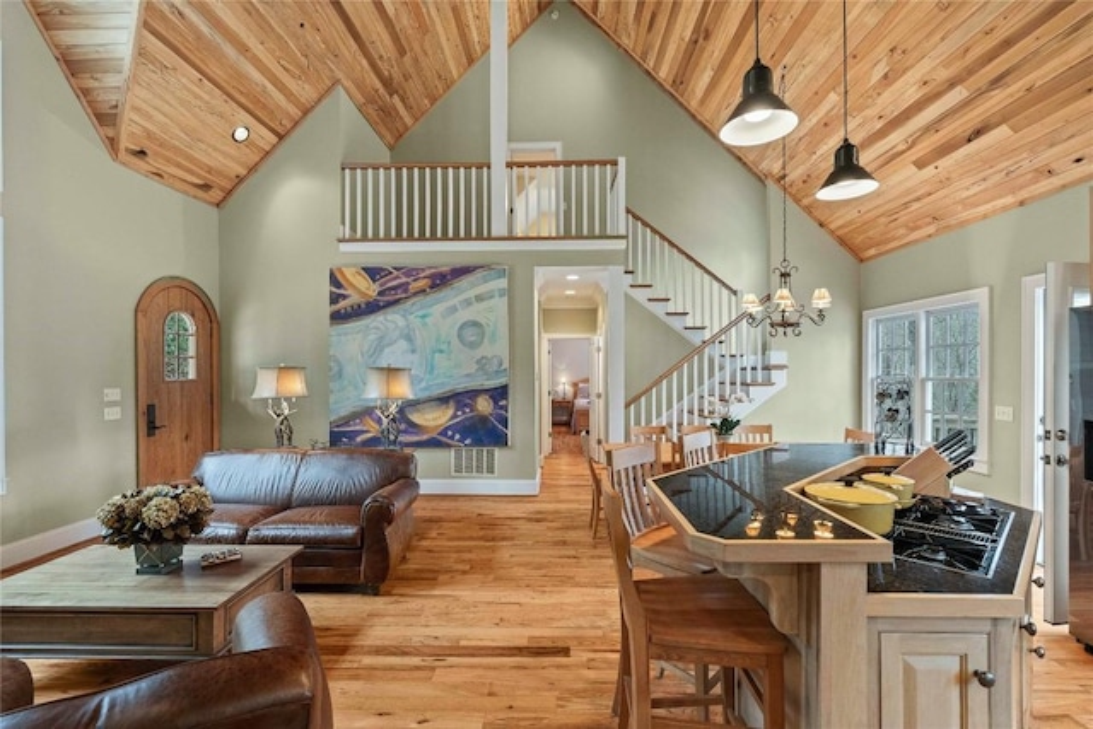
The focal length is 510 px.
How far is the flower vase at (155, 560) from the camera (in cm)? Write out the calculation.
Endpoints: (134, 559), (182, 557)
Real span ≈ 21.4 cm
Span in pixels = √((182 − 134)² + (559 − 557)²) = 48 px
Distance from the camera = focal length × real span / span in pixels = 510 × 21.4 / 48 = 227.4 cm
